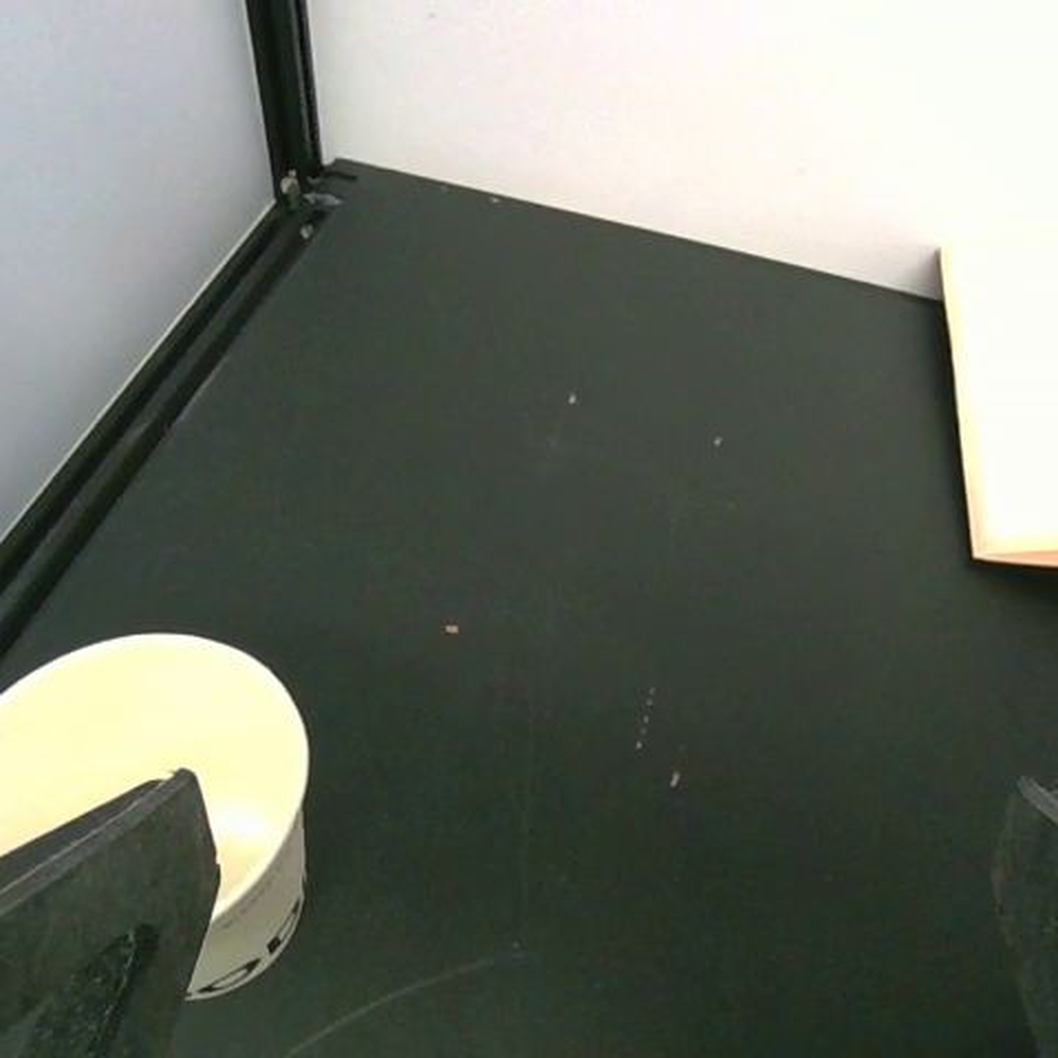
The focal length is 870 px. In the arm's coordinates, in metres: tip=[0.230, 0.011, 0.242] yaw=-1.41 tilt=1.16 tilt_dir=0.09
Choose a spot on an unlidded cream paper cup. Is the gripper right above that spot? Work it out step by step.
Unlidded cream paper cup: pixel (126, 710)
Spot straight below the gripper: below the image
Gap right in the image ≈ -0.120 m
Gap up in the image ≈ 0.086 m
Image right, in the arm's axes = (cos(yaw), sin(yaw)) = (cos(-1.41), sin(-1.41)) = (0.160, -0.987)
Image up, in the arm's axes = (-sin(yaw), cos(yaw)) = (0.987, 0.160)
Move = gap right × image right + gap up × image up = -0.120 × (0.160, -0.987) + 0.086 × (0.987, 0.160) = (0.066, 0.132) m
New position = tip + move = (0.230, 0.011) + (0.066, 0.132) = (0.296, 0.143) m
Length of the move = √(0.066² + 0.132²) = 0.148 m
Lined up (within 0.02 m)? 0.148 ≥ 0.02, so no
